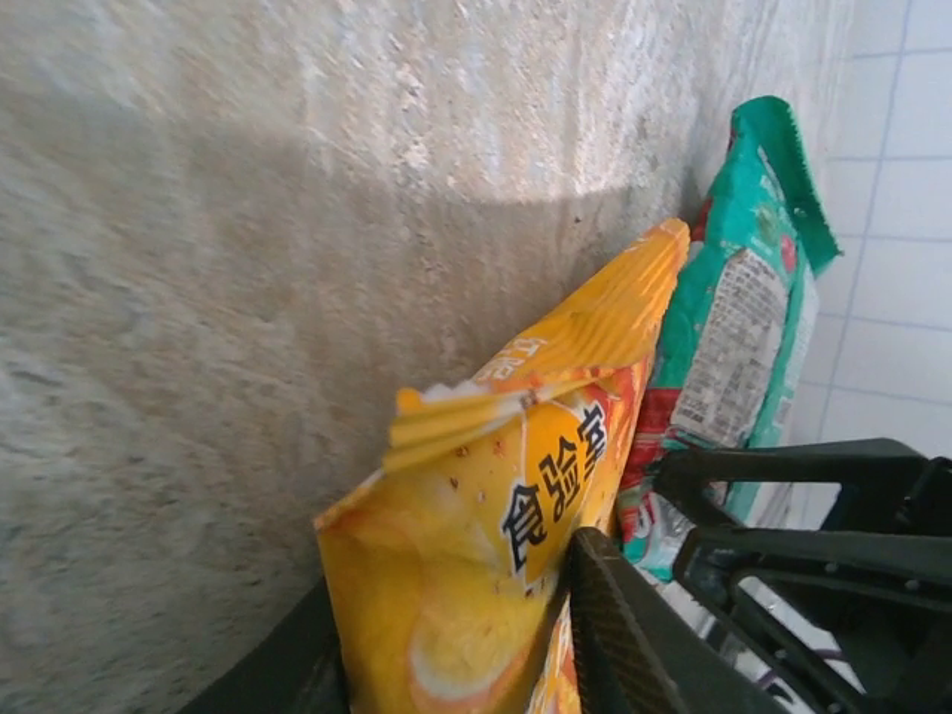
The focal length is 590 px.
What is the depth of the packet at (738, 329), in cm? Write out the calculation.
Actual span ≈ 14.9 cm
Edges: (662, 578), (798, 133)
Span in the image = √((798 - 662)² + (578 - 133)²) = 465 px
Distance = focal length × actual span / span in the image = 590 × 14.9 / 465 = 18.9 cm
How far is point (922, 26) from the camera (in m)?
0.448
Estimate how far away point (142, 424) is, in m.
0.066
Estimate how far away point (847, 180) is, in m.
0.496
